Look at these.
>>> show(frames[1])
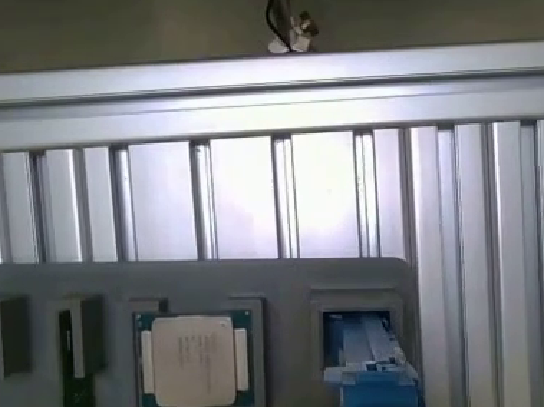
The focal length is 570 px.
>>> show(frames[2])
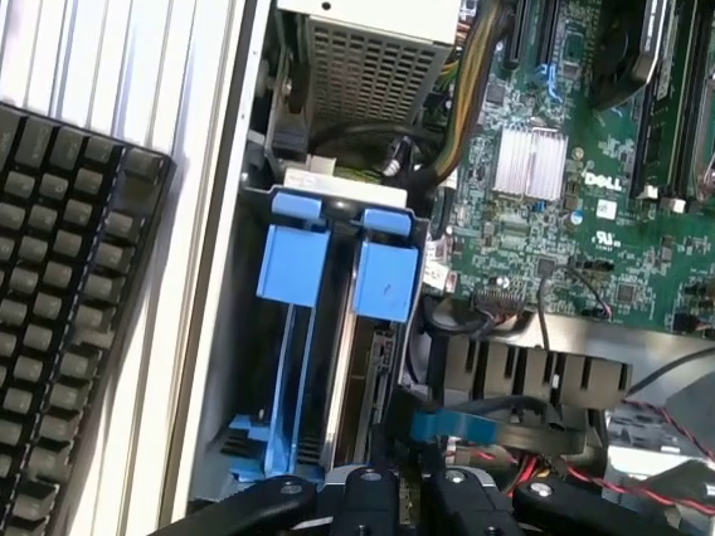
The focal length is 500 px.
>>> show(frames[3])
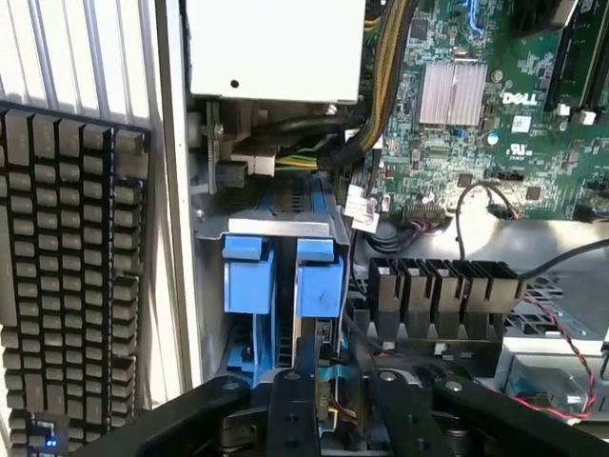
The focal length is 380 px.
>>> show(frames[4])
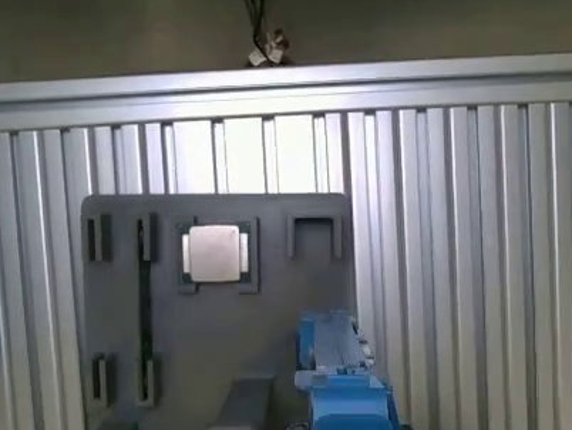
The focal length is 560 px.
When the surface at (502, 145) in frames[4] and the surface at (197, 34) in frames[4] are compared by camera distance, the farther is the surface at (197, 34) in frames[4].
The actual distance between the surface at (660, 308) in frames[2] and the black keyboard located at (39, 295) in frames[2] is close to 395 millimetres.
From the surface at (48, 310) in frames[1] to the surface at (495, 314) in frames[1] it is 206 millimetres.
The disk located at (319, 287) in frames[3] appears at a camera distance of 176 millimetres.
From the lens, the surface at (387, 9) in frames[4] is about 1250 millimetres away.
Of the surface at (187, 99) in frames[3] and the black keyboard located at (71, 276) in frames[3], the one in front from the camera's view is the surface at (187, 99) in frames[3].
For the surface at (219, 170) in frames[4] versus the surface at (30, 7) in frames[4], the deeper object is the surface at (30, 7) in frames[4].
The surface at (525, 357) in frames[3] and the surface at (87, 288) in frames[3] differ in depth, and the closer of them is the surface at (525, 357) in frames[3].
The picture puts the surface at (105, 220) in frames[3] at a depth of 297 millimetres.
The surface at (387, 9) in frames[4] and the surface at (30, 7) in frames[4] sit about 779 millimetres from each other.
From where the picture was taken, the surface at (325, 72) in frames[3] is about 137 millimetres away.
